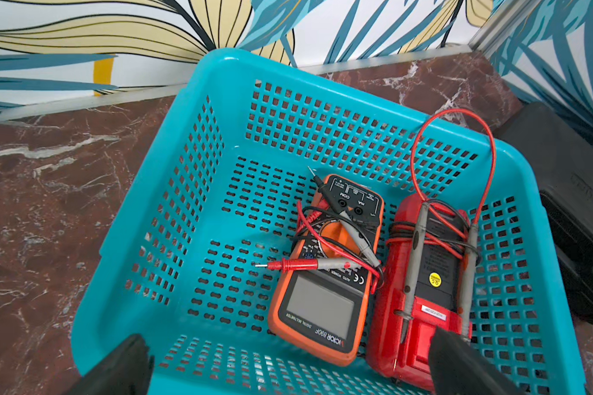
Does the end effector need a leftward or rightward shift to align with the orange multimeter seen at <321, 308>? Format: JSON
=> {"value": "right"}
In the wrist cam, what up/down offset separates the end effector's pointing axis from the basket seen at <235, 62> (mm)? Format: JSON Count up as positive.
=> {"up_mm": 54}
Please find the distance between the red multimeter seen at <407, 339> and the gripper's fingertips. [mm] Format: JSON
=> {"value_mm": 207}
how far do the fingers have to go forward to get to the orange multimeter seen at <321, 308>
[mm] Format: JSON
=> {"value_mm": 118}
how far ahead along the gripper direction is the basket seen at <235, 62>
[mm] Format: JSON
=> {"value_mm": 233}
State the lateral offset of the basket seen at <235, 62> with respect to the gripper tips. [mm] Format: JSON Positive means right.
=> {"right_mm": -52}
